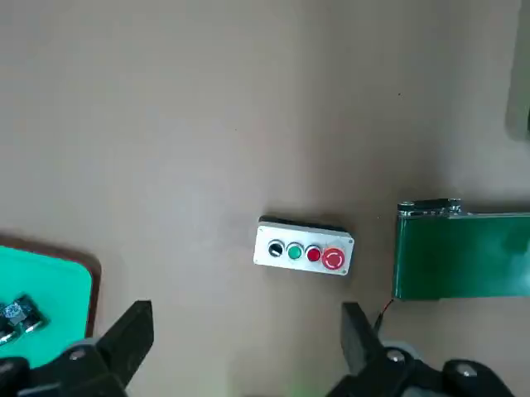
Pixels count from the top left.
What distance separates the control box at <299, 246> from the camera? (Unit: millimetres) Leave out the unit. 556
What distance separates the red button at <334, 256> from the camera? (Unit: millimetres) Leave out the unit. 544
Give me the side offset to the red button at <334, 256>, measured from the fingertips. (Unit: millimetres) 116 right
Which direction, left or right, aligns the end effector with the control box at <299, 246>? right
